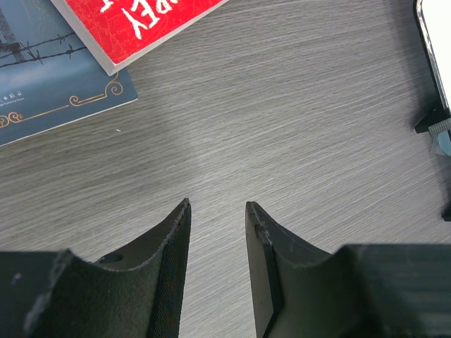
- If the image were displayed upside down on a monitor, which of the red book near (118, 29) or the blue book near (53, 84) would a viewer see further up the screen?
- the blue book
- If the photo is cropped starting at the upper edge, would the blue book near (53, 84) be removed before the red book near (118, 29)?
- no
